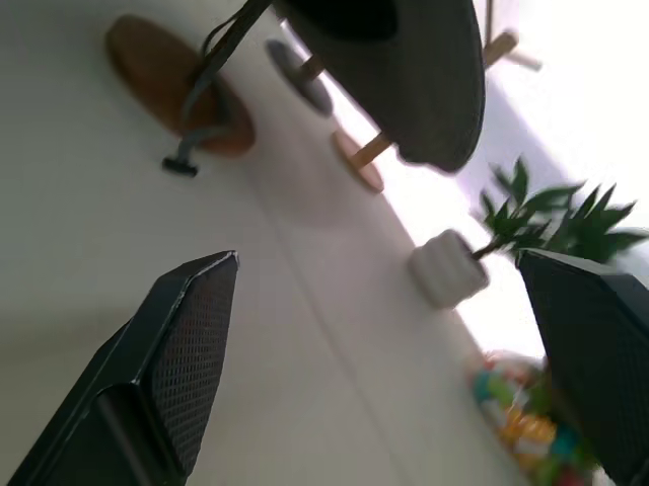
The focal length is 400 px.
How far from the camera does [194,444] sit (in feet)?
0.24

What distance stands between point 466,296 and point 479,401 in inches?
6.17

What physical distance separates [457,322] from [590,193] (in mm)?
256

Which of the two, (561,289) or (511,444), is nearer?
(561,289)

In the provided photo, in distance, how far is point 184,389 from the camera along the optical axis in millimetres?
69

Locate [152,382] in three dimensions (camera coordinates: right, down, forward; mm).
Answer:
(-25, 21, 59)

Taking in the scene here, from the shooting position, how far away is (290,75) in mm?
620

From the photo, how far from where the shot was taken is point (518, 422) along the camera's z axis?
44.3 cm

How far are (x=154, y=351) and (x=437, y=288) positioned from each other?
55.4 centimetres

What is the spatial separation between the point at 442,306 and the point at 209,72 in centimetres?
45.3

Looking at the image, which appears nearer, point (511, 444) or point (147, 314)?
point (147, 314)

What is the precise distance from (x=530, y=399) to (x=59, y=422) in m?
0.51

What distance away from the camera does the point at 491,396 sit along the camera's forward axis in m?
0.46

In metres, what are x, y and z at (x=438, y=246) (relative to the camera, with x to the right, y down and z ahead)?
(0.175, 0.006, 0.588)

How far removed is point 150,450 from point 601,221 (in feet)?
1.91

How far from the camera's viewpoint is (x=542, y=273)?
9.4 centimetres

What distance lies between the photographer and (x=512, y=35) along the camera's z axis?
1.894 feet

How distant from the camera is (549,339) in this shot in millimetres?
92

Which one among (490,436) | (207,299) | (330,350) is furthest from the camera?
(490,436)

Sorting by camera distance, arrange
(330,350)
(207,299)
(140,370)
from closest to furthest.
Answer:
(140,370)
(207,299)
(330,350)

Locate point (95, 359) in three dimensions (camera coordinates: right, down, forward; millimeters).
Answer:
(-35, 19, 62)

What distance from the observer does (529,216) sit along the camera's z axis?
0.55 metres

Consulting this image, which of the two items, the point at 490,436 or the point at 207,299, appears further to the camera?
the point at 490,436
